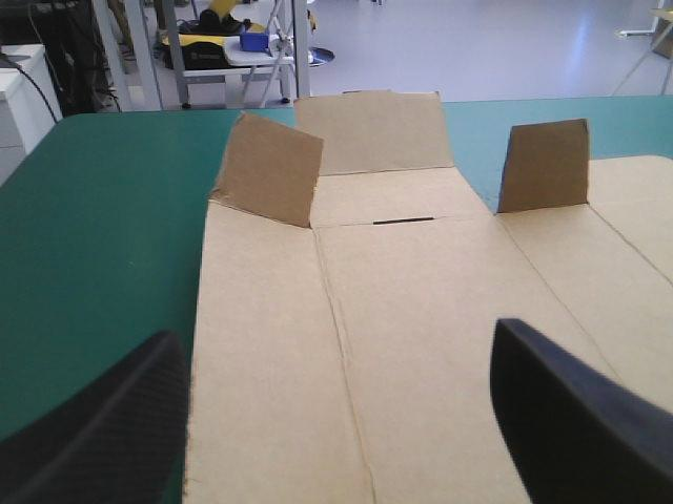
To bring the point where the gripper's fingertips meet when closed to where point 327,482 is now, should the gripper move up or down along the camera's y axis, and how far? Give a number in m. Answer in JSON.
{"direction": "down", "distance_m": 0.110}

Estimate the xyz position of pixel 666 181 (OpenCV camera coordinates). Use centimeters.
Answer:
(36.5, -5.0, 57.6)

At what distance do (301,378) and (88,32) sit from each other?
232.9 centimetres

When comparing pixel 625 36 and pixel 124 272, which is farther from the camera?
pixel 625 36

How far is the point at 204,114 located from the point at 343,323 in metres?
0.458

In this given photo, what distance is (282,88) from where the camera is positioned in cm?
260.8

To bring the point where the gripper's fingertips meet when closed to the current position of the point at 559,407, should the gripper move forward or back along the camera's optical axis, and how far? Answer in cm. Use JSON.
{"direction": "back", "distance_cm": 3.2}

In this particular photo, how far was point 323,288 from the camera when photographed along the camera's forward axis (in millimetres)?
428

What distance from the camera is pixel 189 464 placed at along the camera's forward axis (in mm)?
288

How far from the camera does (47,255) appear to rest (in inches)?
18.40

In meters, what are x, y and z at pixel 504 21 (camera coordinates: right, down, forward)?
(1.257, -1.504, 3.842)

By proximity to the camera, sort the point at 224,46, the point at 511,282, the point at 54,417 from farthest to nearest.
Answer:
the point at 224,46
the point at 511,282
the point at 54,417

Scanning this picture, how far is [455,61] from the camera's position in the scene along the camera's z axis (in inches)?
122.57

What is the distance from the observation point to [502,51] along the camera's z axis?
325.9cm

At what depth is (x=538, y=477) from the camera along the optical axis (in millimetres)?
97

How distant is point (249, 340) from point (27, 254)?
24.4 cm

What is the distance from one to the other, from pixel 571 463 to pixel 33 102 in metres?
1.801

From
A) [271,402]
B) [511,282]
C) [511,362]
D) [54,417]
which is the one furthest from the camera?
[511,282]

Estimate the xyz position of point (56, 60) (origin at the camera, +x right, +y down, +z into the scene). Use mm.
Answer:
(-1088, -656, 2071)

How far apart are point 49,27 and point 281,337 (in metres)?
2.138

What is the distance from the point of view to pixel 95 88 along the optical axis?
7.410 feet

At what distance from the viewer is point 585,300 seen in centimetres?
41.4

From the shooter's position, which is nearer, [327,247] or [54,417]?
[54,417]

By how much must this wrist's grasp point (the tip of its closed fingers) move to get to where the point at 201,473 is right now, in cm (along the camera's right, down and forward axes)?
(-7.3, 10.3, 16.5)

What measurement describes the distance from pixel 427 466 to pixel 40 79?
1778 millimetres

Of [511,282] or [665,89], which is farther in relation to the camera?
[665,89]

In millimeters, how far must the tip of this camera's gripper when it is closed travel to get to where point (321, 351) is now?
256
